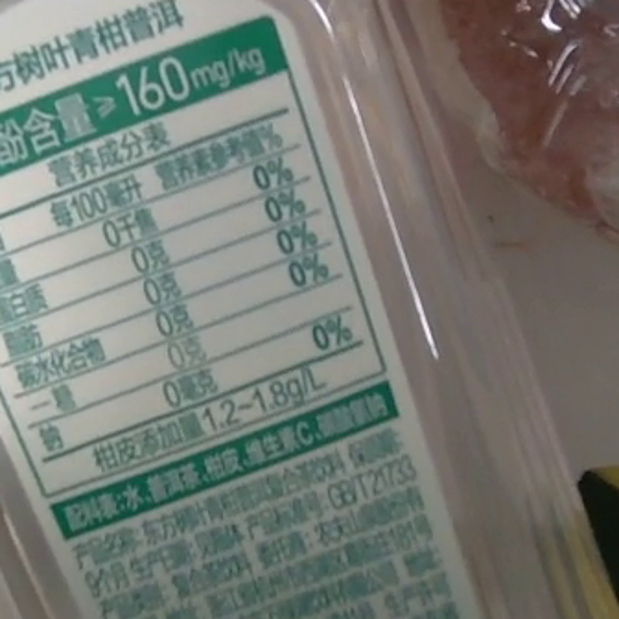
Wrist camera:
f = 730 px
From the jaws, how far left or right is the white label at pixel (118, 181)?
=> 1.2 centimeters left
